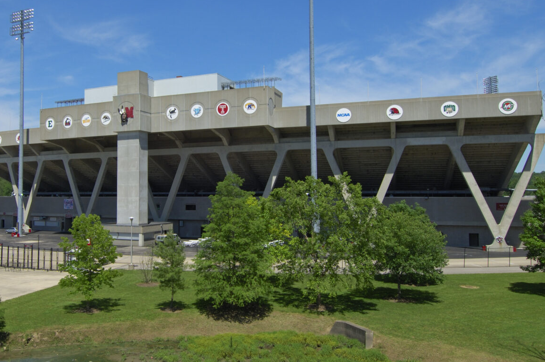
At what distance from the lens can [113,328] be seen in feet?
74.0

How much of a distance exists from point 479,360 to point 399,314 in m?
6.59

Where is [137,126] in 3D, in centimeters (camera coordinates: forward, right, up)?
(4894, -1429, 571)

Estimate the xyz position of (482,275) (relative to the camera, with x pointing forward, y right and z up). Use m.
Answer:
(35.08, 14.01, -6.39)

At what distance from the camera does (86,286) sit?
2411 cm

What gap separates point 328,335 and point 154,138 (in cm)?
3863

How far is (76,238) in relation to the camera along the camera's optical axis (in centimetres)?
2429

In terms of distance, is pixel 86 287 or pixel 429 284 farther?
pixel 429 284

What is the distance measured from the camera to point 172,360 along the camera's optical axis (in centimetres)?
1865

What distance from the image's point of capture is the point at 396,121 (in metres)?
45.3

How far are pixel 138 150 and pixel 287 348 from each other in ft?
114

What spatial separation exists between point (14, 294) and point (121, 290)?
6.46 metres

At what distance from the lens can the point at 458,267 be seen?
1496 inches

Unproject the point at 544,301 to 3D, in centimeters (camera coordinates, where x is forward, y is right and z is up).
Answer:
(2734, 1393, -624)

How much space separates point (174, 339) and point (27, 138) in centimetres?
4749

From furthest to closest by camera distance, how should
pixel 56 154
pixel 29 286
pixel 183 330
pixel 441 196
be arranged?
pixel 56 154 > pixel 441 196 > pixel 29 286 > pixel 183 330

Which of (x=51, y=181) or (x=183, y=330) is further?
(x=51, y=181)

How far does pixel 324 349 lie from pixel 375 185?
3897cm

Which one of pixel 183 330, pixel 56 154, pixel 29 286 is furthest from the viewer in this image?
pixel 56 154

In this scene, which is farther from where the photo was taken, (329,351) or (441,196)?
(441,196)

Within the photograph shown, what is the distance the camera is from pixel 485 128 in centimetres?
4711

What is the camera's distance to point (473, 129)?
47165 mm

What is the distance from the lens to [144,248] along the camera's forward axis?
1861 inches
